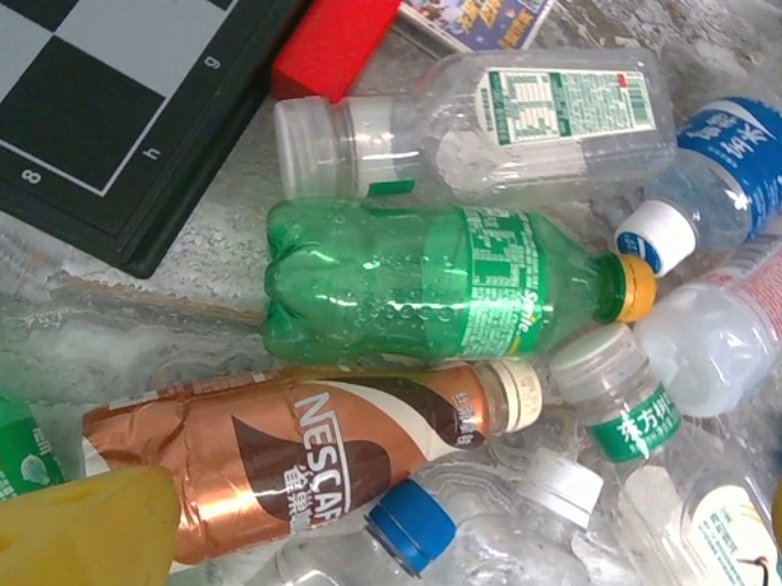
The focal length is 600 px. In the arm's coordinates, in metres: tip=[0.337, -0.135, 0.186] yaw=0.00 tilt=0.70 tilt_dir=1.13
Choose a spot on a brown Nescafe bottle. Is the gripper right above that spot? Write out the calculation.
Brown Nescafe bottle: pixel (272, 454)
Spot straight below the gripper: (355, 434)
Gap right in the picture ≈ -0.027 m
Gap up in the picture ≈ -0.006 m
Picture right, in the arm's axes = (cos(yaw), sin(yaw)) = (cos(0.00), sin(0.00)) = (1.000, 0.000)
Picture up, in the arm's axes = (-sin(yaw), cos(yaw)) = (0.000, 1.000)
Move = gap right × picture right + gap up × picture up = -0.027 × (1.000, 0.000) + (-0.006) × (0.000, 1.000) = (-0.027, -0.006) m
New position = tip + move = (0.337, -0.135) + (-0.027, -0.006) = (0.310, -0.141) m
Distance to move = √((-0.027)² + (-0.006)²) = 0.028 m
Lined up (within 0.02 m)? 0.028 ≥ 0.02, so no
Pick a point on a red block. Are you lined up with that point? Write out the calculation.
Red block: pixel (333, 41)
Spot straight below the gripper: (355, 434)
Gap right in the picture ≈ -0.012 m
Gap up in the picture ≈ 0.152 m
Picture right, in the arm's axes = (cos(yaw), sin(yaw)) = (cos(0.00), sin(0.00)) = (1.000, 0.000)
Picture up, in the arm's axes = (-sin(yaw), cos(yaw)) = (0.000, 1.000)
Move = gap right × picture right + gap up × picture up = -0.012 × (1.000, 0.000) + 0.152 × (0.000, 1.000) = (-0.012, 0.152) m
New position = tip + move = (0.337, -0.135) + (-0.012, 0.152) = (0.325, 0.017) m
Distance to move = √((-0.012)² + 0.152²) = 0.152 m
Lined up (within 0.02 m)? 0.152 ≥ 0.02, so no
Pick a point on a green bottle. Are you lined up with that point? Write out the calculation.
Green bottle: pixel (421, 284)
Spot straight below the gripper: (355, 434)
Gap right in the picture ≈ 0.021 m
Gap up in the picture ≈ 0.051 m
Picture right, in the arm's axes = (cos(yaw), sin(yaw)) = (cos(0.00), sin(0.00)) = (1.000, 0.000)
Picture up, in the arm's axes = (-sin(yaw), cos(yaw)) = (0.000, 1.000)
Move = gap right × picture right + gap up × picture up = 0.021 × (1.000, 0.000) + 0.051 × (0.000, 1.000) = (0.021, 0.051) m
New position = tip + move = (0.337, -0.135) + (0.021, 0.051) = (0.358, -0.084) m
Distance to move = √(0.021² + 0.051²) = 0.055 m
Lined up (within 0.02 m)? 0.055 ≥ 0.02, so no
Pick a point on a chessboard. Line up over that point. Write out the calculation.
Chessboard: pixel (128, 26)
Spot straight below the gripper: (355, 434)
Gap right in the picture ≈ -0.083 m
Gap up in the picture ≈ 0.139 m
Picture right, in the arm's axes = (cos(yaw), sin(yaw)) = (cos(0.00), sin(0.00)) = (1.000, 0.000)
Picture up, in the arm's axes = (-sin(yaw), cos(yaw)) = (0.000, 1.000)
Move = gap right × picture right + gap up × picture up = -0.083 × (1.000, 0.000) + 0.139 × (0.000, 1.000) = (-0.083, 0.139) m
New position = tip + move = (0.337, -0.135) + (-0.083, 0.139) = (0.254, 0.004) m
Distance to move = √((-0.083)² + 0.139²) = 0.162 m
Lined up already (within 0.02 m)? 0.162 ≥ 0.02, so no
